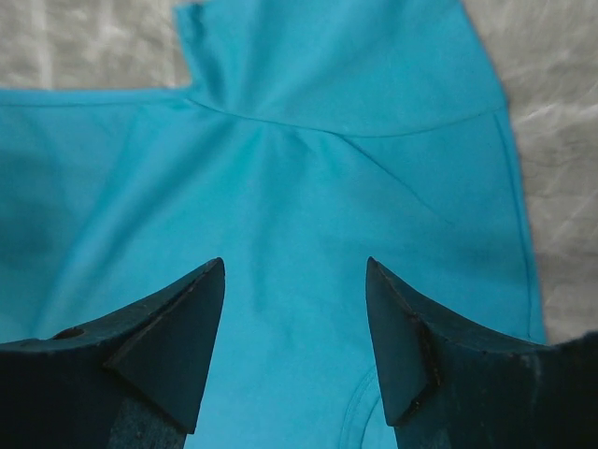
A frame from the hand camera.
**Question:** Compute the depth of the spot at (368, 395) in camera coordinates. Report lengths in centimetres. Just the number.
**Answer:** 22.8

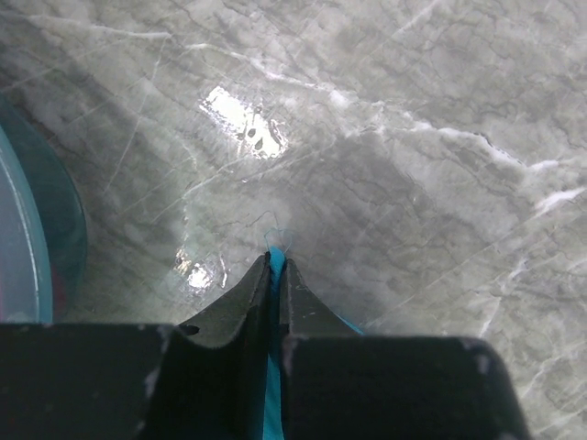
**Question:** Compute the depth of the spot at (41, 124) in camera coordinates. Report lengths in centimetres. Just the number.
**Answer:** 14.6

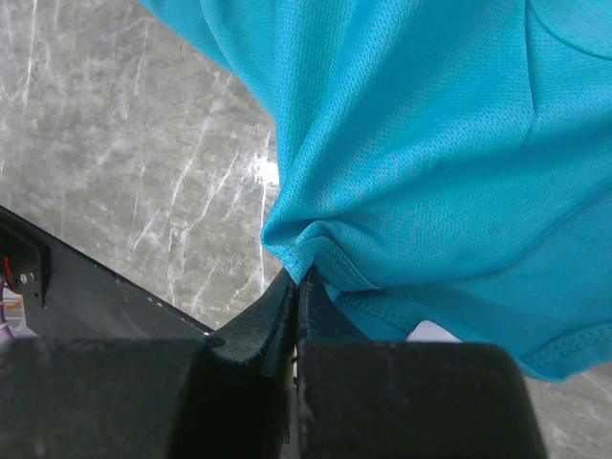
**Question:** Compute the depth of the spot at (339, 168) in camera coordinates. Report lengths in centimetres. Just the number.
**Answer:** 14.5

